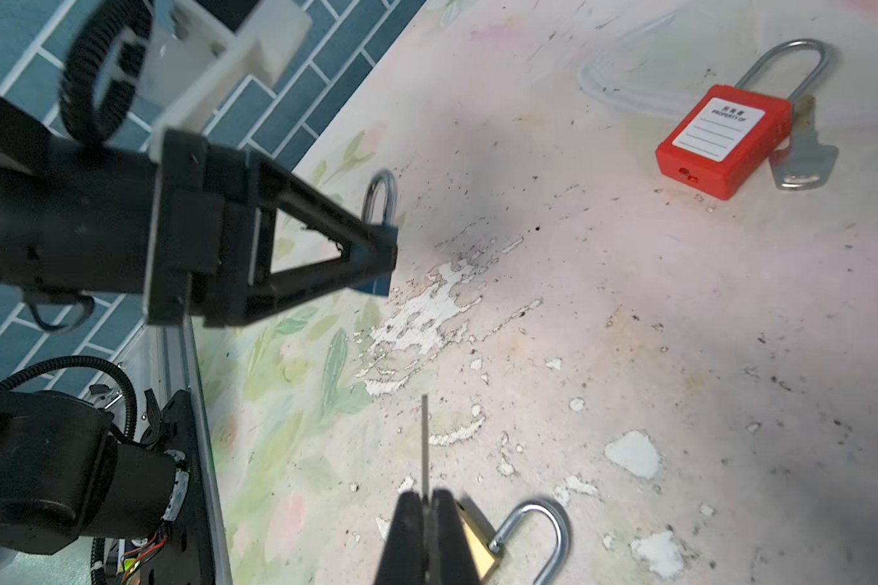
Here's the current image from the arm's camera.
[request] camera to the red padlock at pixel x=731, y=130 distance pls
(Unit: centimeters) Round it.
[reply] 21cm
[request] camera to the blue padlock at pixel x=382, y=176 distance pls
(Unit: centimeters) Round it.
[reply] 40cm
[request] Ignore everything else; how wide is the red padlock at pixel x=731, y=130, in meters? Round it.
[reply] 0.04m
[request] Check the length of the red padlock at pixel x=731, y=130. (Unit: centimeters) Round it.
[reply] 10cm
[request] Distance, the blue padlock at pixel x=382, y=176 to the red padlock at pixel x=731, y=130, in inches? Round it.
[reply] 11in
